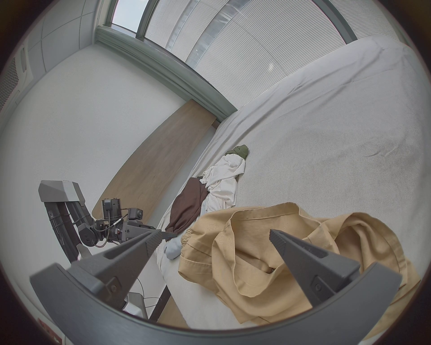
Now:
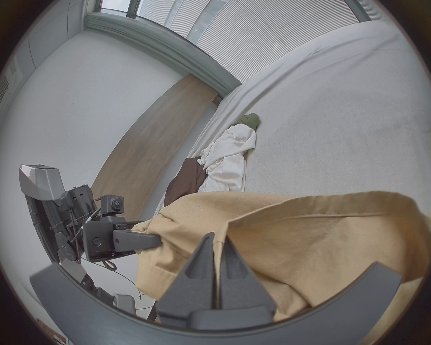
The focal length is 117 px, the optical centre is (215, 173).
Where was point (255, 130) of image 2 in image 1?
[244, 159]
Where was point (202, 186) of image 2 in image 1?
[205, 200]
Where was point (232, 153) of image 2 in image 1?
[227, 177]
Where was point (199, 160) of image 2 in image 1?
[201, 180]
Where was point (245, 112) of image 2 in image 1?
[238, 142]
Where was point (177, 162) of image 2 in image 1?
[179, 180]
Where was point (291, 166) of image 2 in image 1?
[265, 187]
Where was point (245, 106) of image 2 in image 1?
[238, 137]
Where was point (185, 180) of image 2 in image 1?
[191, 196]
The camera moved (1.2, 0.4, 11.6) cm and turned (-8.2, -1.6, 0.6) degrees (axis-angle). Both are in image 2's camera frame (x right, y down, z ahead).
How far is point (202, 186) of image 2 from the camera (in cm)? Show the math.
In image 1: (205, 200)
Lens distortion: small
With the camera's turn undone = (205, 200) rotated by (8.2, 1.6, -0.6) degrees = (209, 183)
Shift in x = 209 − 202 = 7 px, too small to triangulate
Depth ≈ 33.0 cm
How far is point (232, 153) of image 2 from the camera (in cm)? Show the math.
In image 1: (227, 177)
Lens distortion: small
With the camera's turn undone = (227, 177) rotated by (8.2, 1.6, -0.6) degrees = (230, 160)
Shift in y = 160 − 153 = 7 px, too small to triangulate
Depth ≈ 28.5 cm
